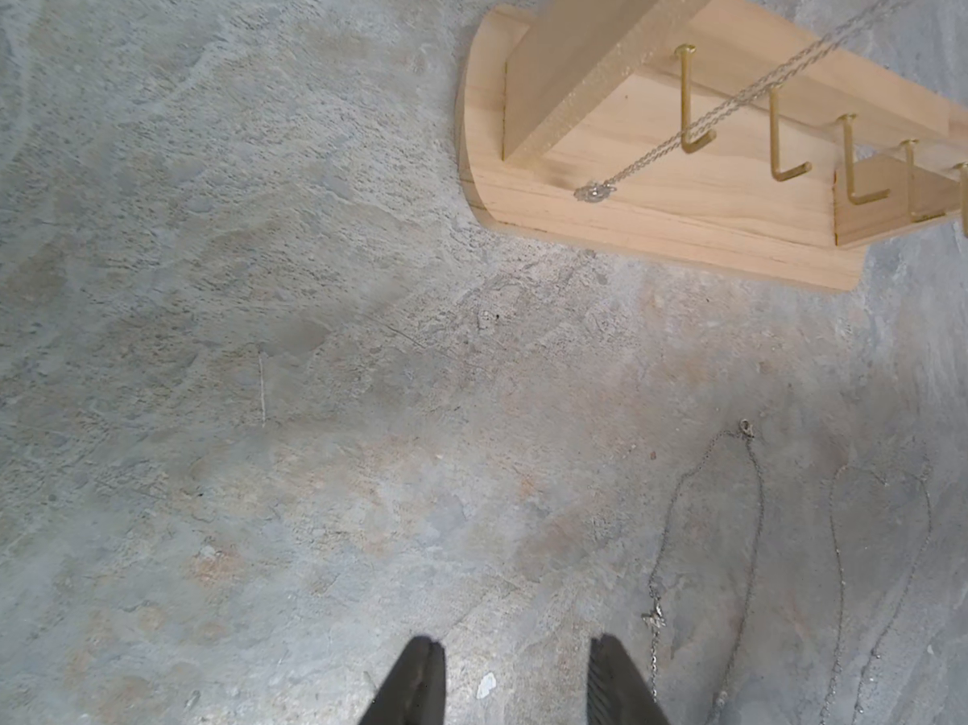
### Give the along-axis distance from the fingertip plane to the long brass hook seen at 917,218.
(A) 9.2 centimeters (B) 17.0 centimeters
(B)

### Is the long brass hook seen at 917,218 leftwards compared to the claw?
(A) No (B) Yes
(A)

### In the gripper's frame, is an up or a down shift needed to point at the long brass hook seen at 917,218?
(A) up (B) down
(A)

